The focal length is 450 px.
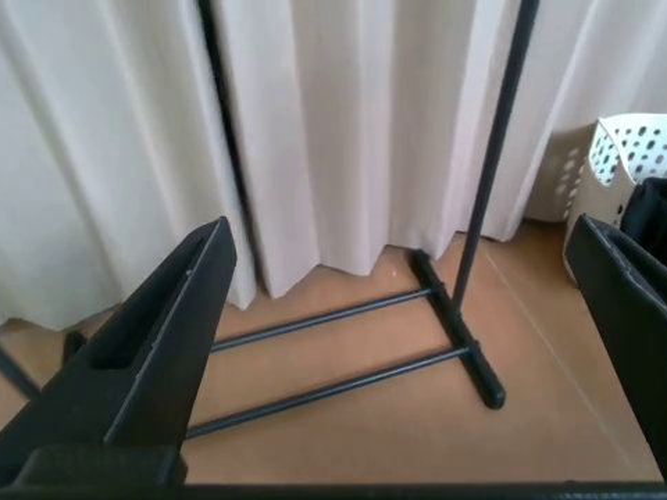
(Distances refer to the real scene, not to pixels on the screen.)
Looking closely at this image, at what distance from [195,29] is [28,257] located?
520 mm

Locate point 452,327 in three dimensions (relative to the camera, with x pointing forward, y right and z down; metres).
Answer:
(0.963, 0.256, 0.165)

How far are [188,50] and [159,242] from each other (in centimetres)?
38.5

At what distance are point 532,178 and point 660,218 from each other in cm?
31.0

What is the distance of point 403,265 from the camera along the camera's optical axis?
1118mm

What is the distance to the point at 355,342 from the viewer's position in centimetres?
97.0

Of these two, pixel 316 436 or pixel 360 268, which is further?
pixel 360 268

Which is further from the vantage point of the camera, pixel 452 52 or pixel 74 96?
pixel 452 52

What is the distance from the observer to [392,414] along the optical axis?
0.86 metres

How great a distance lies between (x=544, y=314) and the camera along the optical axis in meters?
1.00

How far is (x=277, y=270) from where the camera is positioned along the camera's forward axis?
3.171ft

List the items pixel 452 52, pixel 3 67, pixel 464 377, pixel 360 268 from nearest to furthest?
pixel 3 67 → pixel 452 52 → pixel 464 377 → pixel 360 268

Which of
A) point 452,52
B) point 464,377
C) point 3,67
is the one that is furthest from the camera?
point 464,377

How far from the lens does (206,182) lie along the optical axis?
31.18 inches

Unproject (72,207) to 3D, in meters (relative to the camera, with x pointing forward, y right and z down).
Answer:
(0.811, -0.442, -0.072)

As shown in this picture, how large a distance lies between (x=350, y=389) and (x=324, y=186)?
1.318ft

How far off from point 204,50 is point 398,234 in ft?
2.00

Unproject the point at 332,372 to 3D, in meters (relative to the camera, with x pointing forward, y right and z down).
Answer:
(0.922, 0.000, 0.247)

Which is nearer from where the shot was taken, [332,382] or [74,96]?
[74,96]

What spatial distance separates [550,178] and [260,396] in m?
0.84

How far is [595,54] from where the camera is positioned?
0.86 metres

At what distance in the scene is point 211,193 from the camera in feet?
2.64

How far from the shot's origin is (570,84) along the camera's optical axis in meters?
0.92
